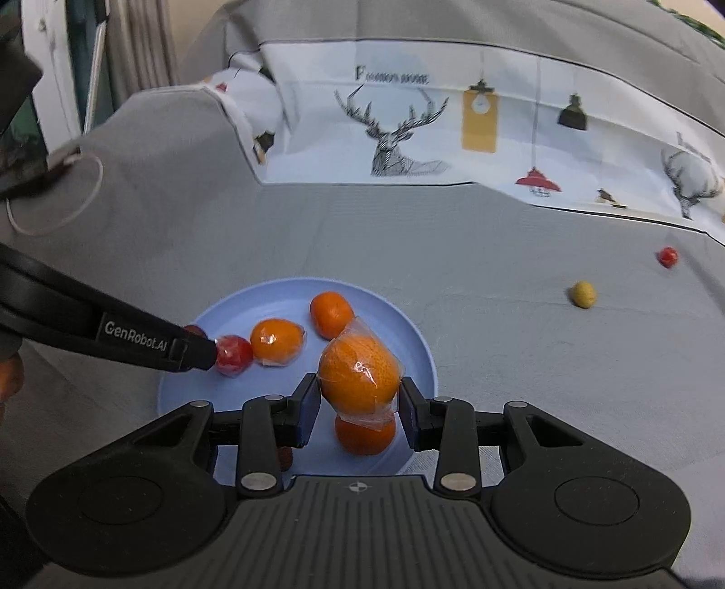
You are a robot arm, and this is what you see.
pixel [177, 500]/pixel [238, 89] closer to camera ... pixel [177, 500]
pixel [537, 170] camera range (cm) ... 48.4
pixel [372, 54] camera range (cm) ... 46.8
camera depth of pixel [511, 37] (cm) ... 38.7
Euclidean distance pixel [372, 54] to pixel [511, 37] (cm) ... 24.3
